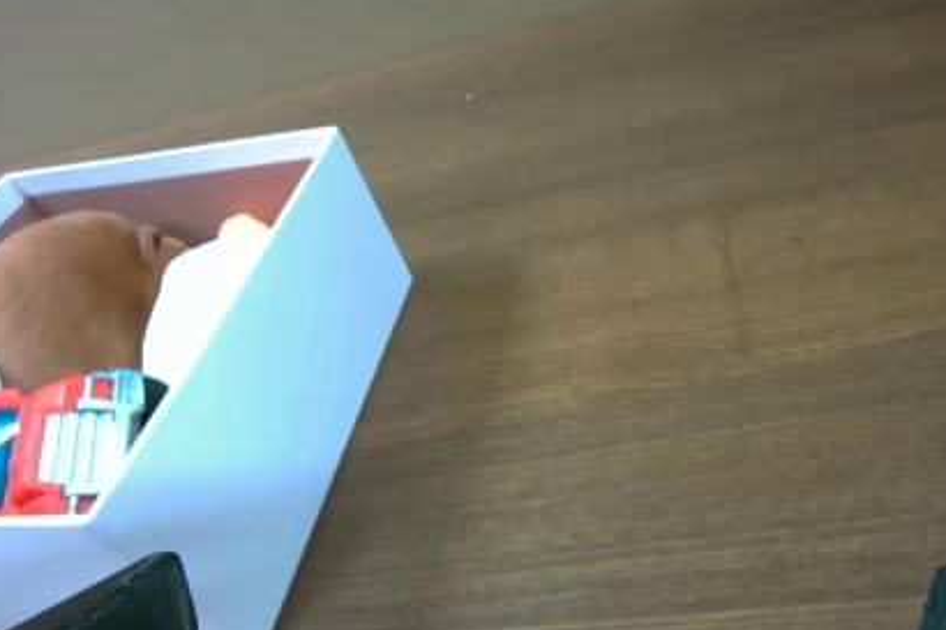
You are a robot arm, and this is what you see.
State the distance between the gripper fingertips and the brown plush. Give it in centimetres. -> 30.4 centimetres.
